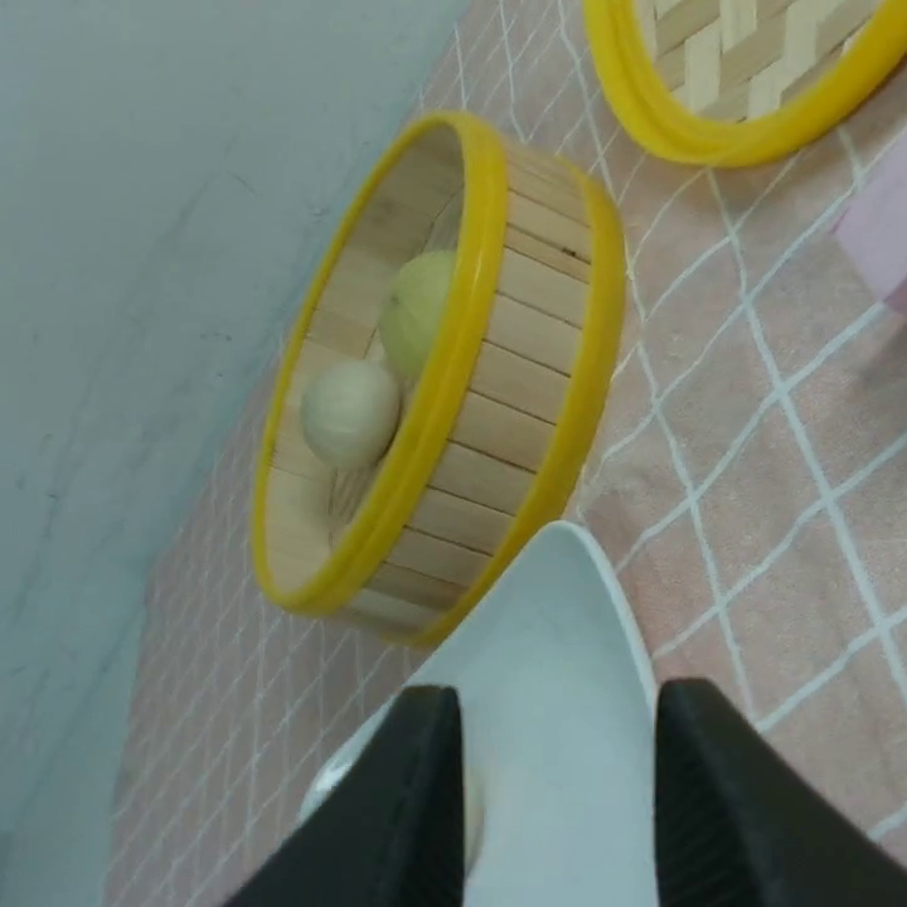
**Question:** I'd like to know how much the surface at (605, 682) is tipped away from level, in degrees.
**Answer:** 5 deg

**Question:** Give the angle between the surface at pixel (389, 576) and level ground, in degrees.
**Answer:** 88 deg

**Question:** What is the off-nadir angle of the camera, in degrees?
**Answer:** 68 deg

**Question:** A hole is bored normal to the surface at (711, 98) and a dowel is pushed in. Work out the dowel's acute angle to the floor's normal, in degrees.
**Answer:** 5 deg

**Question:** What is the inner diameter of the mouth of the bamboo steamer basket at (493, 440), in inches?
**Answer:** 8.4 inches

